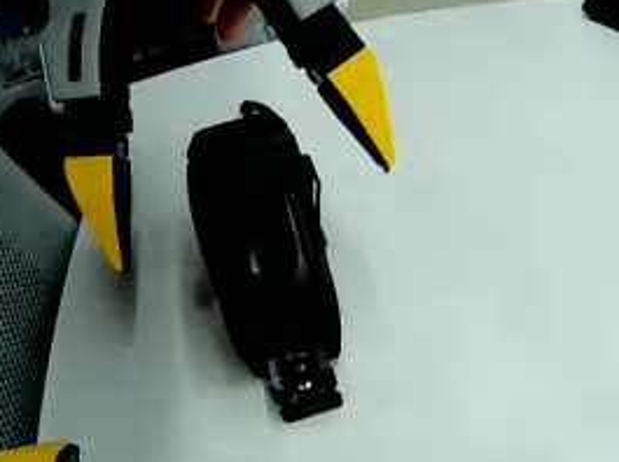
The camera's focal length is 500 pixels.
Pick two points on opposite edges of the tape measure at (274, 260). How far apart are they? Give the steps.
True span ≈ 4.7 cm
Endpoints: (206, 271), (326, 252)
Span in the image = sqrt((326 - 206)^2 + (271 - 252)^2) = 121 px
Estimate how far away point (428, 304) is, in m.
0.21
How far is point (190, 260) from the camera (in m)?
0.25
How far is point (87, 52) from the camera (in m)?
0.16
